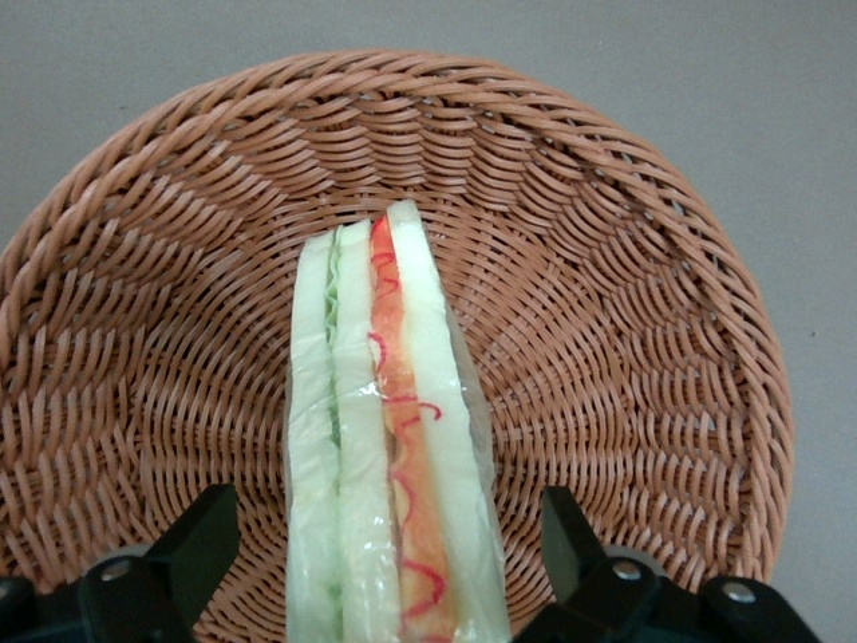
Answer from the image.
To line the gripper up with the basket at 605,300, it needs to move 86mm right.
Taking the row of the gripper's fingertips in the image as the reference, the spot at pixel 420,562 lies below it.
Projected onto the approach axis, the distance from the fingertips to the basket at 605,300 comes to 66mm.
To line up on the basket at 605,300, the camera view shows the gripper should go up.
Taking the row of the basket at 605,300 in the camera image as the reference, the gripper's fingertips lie below it.
